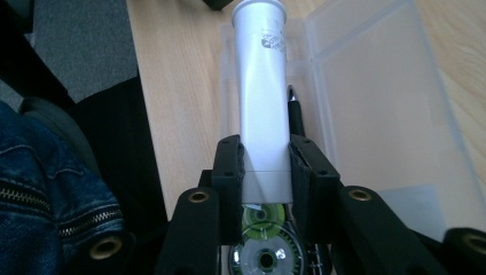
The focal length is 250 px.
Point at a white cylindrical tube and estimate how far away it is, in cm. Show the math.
Location: (264, 86)
Opposite edges: (239, 102), (286, 100)
Apparent size = sqrt((286 - 239)^2 + (102 - 100)^2) = 47 px
True size: about 2.0 cm
Depth = focal length * true size / apparent size = 250 * 2.0 / 47 = 10.6 cm
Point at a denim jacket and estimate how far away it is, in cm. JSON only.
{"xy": [39, 189], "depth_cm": 19.0}
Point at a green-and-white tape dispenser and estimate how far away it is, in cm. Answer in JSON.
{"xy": [264, 237], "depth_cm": 15.3}
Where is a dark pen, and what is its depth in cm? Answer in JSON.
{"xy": [295, 112], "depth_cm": 18.9}
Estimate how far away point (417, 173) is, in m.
0.181
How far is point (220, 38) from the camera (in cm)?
22.7
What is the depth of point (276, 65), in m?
0.112
